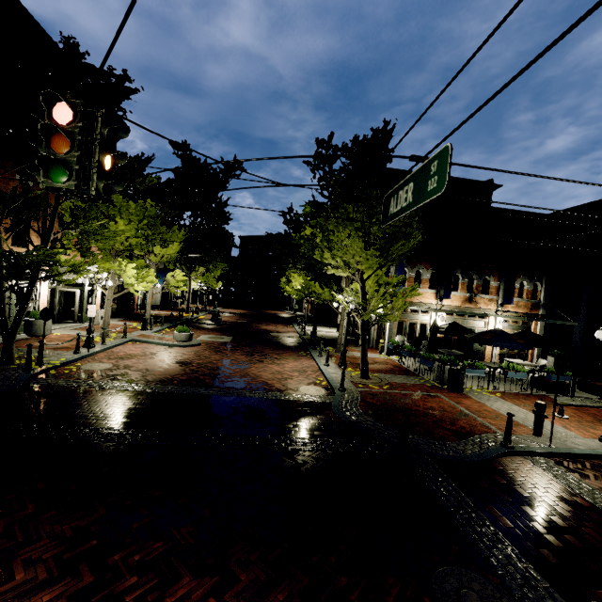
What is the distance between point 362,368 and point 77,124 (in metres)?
11.7

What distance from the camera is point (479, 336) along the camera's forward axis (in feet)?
46.4

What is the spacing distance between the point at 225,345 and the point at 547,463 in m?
14.8

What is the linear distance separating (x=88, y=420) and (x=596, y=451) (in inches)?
498

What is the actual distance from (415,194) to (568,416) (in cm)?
1179

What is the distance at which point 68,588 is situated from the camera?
130 inches

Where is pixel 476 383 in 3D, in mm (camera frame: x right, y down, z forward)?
(8027, 3766, 13773)

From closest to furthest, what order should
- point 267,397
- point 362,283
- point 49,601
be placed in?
point 49,601, point 267,397, point 362,283

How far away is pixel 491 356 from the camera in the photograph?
758 inches

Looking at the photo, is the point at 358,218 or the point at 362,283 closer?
the point at 358,218

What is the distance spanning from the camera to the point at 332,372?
13156 millimetres

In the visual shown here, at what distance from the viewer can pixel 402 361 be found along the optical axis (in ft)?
53.7

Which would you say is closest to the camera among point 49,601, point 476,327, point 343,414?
point 49,601

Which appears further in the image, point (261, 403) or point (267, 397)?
point (267, 397)

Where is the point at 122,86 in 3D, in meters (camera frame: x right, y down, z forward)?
(-5.85, -7.05, 9.88)

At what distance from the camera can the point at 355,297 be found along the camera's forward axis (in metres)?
10.8

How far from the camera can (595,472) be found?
273 inches

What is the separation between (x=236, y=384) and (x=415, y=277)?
13.2 meters

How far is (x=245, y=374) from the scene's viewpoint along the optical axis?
39.7 feet

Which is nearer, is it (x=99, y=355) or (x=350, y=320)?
(x=99, y=355)

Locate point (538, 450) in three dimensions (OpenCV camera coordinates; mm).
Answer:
(5899, 3703, 7477)

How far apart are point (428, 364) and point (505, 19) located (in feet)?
41.1

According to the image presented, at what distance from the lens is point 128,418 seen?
7402mm
